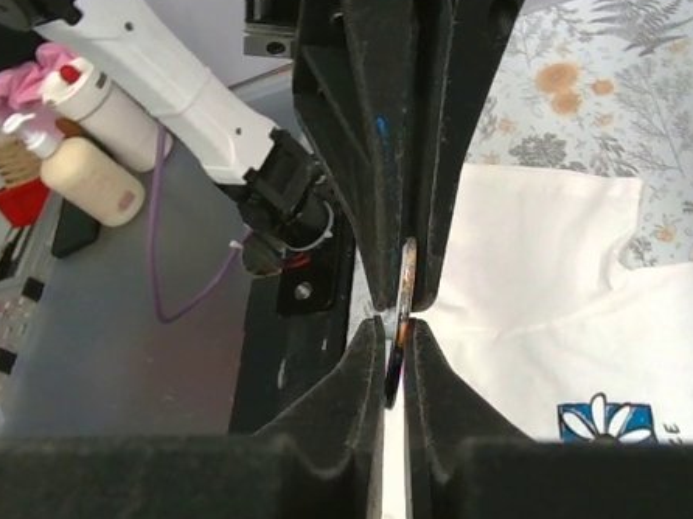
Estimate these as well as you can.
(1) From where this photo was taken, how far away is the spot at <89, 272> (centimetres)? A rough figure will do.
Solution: ~87 cm
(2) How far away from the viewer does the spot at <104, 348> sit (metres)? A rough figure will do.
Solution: ~0.77 m
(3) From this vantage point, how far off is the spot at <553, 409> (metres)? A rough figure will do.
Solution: ~0.46 m
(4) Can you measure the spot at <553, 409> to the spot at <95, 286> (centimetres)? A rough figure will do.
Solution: ~63 cm
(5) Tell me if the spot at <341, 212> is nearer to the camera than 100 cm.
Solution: yes
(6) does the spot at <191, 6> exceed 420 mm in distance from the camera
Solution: yes
